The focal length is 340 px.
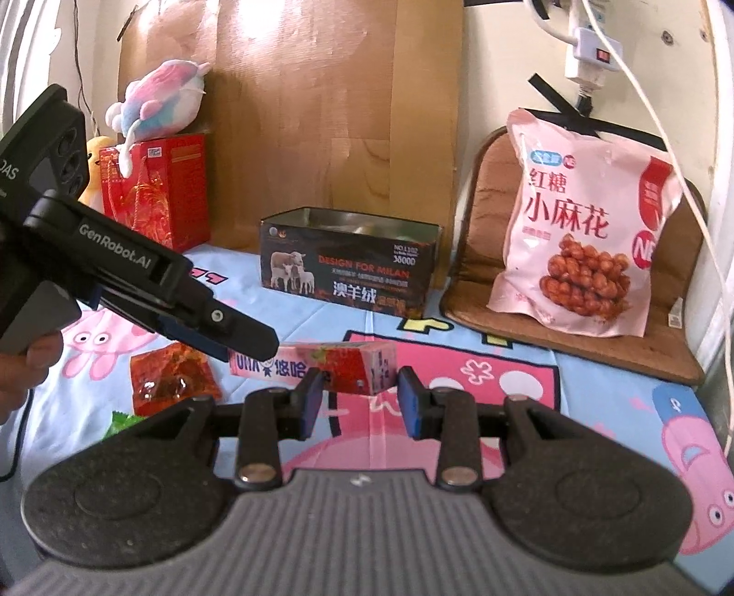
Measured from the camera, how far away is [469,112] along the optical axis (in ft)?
1.244

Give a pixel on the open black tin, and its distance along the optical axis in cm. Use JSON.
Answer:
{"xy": [349, 262], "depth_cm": 36.0}

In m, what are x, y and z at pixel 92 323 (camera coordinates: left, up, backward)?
(0.295, -0.033, -0.296)

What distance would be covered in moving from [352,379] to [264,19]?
552 millimetres

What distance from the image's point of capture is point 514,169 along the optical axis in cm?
37.3

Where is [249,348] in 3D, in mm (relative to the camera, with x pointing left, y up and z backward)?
(51, -25, -153)

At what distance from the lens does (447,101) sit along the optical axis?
365 mm

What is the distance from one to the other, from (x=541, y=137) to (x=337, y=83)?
0.275 meters

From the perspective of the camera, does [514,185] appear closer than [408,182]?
Yes

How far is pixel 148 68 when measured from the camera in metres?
0.493

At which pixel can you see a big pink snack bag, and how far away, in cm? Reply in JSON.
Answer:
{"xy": [583, 229], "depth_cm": 29.0}

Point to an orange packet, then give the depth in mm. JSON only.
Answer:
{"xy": [172, 378], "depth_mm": 225}

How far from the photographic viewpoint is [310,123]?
44.5 centimetres

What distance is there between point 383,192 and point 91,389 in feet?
1.378

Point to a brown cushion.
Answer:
[664, 286]

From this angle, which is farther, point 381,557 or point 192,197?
point 192,197

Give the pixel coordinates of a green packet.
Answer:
[122, 420]

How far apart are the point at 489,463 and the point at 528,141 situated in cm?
31.2

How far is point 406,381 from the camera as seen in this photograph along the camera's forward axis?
116 millimetres

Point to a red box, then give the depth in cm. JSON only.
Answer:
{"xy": [156, 193], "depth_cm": 45.8}

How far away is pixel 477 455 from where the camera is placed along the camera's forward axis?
0.203 ft

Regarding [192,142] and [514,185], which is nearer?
[514,185]

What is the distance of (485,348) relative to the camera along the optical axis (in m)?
0.307
